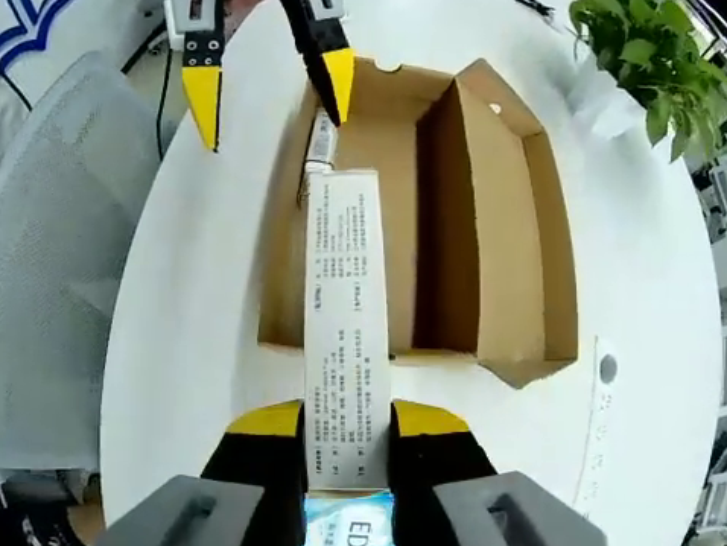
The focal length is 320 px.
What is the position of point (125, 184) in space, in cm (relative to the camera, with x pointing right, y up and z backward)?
(-27.5, 10.1, -28.6)

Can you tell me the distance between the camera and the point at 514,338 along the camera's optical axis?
25.5 cm

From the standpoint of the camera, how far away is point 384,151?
1.165 ft

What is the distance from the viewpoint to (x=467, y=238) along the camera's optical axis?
25.6 cm

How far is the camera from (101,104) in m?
0.215

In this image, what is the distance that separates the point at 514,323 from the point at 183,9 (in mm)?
329

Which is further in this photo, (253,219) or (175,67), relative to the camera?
(175,67)

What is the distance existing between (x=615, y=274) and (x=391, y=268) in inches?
13.63

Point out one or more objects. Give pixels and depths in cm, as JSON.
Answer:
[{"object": "long white carton", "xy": [344, 344], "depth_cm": 9.7}, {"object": "open shoe box", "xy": [438, 230], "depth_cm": 31.0}, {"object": "white table", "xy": [187, 314], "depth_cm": 27.8}]

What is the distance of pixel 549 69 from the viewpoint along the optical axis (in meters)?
0.490

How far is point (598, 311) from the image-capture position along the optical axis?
1.126 feet

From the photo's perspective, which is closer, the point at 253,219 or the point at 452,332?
the point at 452,332

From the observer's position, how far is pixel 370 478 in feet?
0.281

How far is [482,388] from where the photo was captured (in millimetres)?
297

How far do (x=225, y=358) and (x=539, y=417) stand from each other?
0.337m

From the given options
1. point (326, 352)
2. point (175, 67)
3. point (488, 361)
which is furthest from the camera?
point (175, 67)

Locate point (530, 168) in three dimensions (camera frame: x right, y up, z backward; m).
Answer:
(0.220, 0.135, -0.364)

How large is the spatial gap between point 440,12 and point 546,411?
72.4cm
